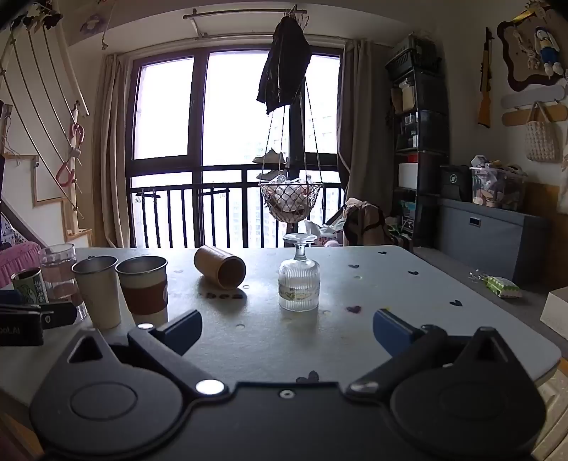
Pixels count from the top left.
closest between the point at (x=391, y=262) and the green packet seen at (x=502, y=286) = point at (x=391, y=262)
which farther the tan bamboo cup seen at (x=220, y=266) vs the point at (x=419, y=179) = point at (x=419, y=179)
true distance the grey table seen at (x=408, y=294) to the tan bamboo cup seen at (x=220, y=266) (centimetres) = 37
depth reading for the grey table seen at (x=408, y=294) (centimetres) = 48
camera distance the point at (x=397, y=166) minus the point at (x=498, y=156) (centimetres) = 56
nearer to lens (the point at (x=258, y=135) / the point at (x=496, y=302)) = point at (x=496, y=302)
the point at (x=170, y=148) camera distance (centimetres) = 200
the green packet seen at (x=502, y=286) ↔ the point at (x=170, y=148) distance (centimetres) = 246
